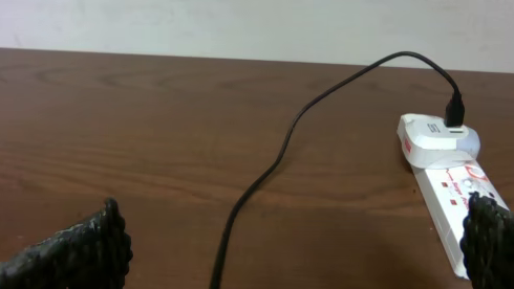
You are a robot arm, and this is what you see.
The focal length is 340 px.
What is the projected distance from the fingertips to the white adapter at (x=441, y=147) along the approach direction? Reply in plain English. -> The approach depth from the fingertips to the white adapter at (x=441, y=147) is about 206 millimetres.
how far left or right do the fingers have to go to be in line with the white adapter at (x=441, y=147)
Reply in plain English. -> To be in line with the white adapter at (x=441, y=147), the fingertips should slide 141 millimetres right.
